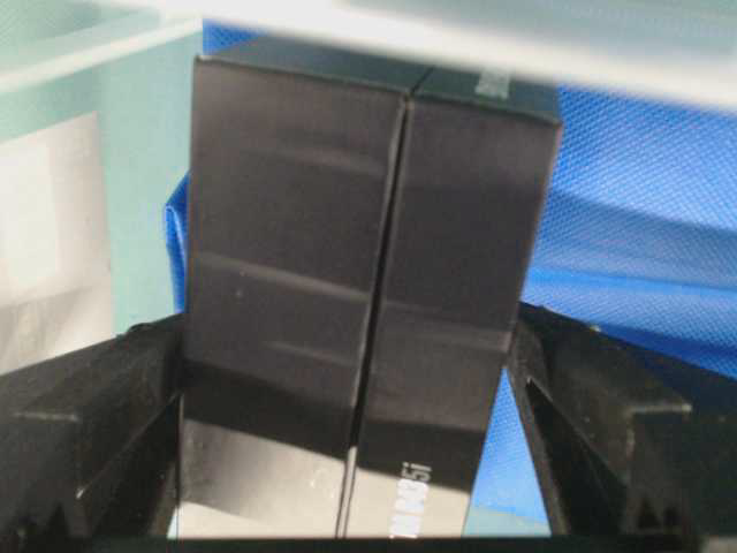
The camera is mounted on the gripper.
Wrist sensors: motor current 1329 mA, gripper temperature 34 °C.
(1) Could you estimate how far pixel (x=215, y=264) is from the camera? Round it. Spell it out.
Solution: Five inches
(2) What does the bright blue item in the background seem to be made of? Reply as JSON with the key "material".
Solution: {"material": "woven fabric"}
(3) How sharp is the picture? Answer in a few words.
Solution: Slightly blurry and soft.
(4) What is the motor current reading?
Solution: The motor current reads 1329 mA.
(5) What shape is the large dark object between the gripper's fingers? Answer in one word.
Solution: Rectangular
